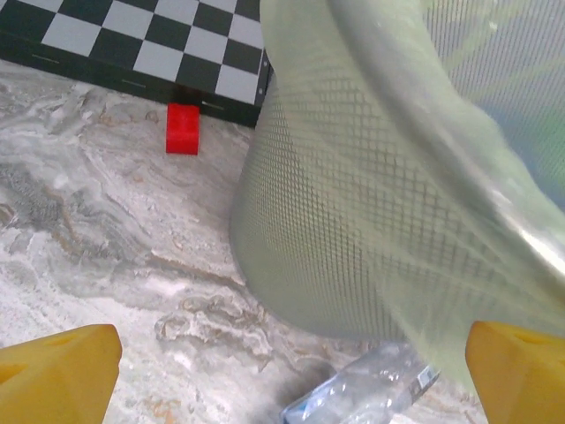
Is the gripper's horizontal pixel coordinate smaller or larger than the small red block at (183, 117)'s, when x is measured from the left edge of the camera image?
larger
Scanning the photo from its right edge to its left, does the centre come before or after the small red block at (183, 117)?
before
